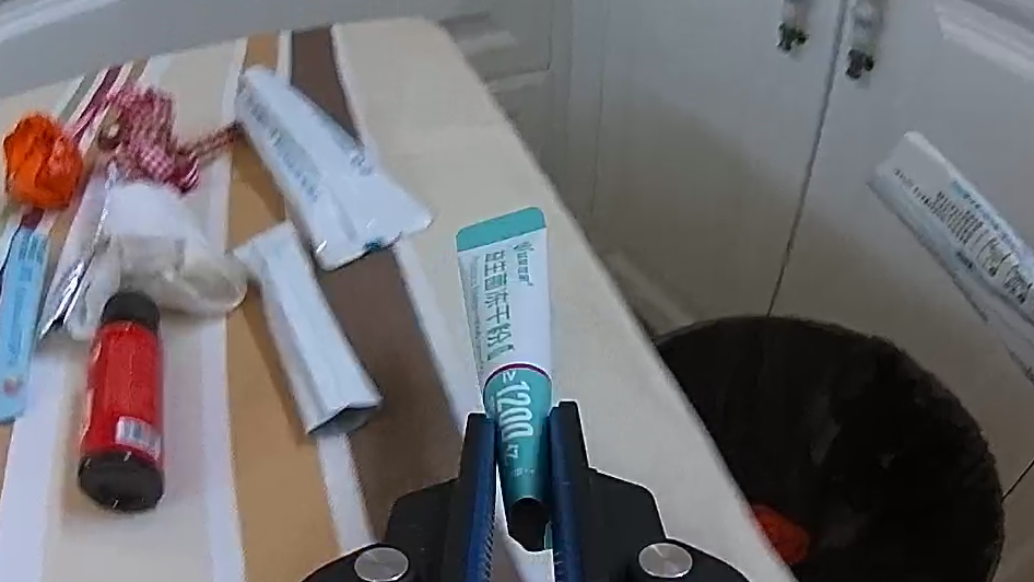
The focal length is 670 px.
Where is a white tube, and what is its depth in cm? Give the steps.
Pixel: (304, 337)
Endpoints: (274, 346), (334, 315)
Size in pixels = √((334 - 274)² + (346 - 315)²) = 68 px
Real size ≈ 2.0 cm
Depth = focal length × real size / size in pixels = 670 × 2.0 / 68 = 19.7 cm
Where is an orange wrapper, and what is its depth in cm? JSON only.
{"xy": [39, 173], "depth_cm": 24.0}
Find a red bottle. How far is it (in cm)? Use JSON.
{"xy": [124, 403], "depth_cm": 14.7}
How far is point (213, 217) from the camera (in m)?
0.251
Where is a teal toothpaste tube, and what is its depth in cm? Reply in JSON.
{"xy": [506, 315], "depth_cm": 12.3}
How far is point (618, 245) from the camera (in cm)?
96.5
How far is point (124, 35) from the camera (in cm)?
56.7
